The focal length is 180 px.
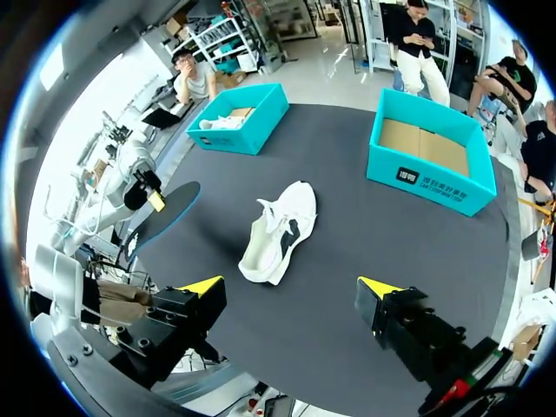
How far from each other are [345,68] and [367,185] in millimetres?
2829

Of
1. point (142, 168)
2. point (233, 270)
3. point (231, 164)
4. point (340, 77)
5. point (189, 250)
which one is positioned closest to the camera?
point (142, 168)

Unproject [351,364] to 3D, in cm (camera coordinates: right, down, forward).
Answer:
(14.5, 36.6, 31.3)

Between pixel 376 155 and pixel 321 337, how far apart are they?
1.503 ft

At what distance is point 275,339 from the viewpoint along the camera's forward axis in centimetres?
39.0

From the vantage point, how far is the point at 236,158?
677 millimetres

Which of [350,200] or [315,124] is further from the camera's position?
[315,124]

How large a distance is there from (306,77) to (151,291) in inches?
140.63

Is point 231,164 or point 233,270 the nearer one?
point 233,270

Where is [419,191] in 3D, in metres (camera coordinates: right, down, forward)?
(0.346, -0.060, 0.406)

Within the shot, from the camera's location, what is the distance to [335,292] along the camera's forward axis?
1.315 ft

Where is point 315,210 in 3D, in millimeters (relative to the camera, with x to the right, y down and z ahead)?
(66, -9, 496)

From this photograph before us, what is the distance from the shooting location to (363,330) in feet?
1.129

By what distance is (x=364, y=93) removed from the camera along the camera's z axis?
1777mm

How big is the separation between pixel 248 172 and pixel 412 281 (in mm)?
613

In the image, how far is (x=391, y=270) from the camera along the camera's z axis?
0.380m

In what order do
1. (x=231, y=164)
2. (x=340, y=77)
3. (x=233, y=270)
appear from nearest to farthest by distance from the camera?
(x=233, y=270)
(x=231, y=164)
(x=340, y=77)

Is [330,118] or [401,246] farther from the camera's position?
[330,118]

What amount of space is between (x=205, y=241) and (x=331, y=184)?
44.9 cm

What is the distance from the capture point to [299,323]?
39.3 centimetres

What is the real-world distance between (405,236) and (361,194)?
0.546 feet

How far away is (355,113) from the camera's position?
60.0cm

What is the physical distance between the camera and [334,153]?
1.816ft
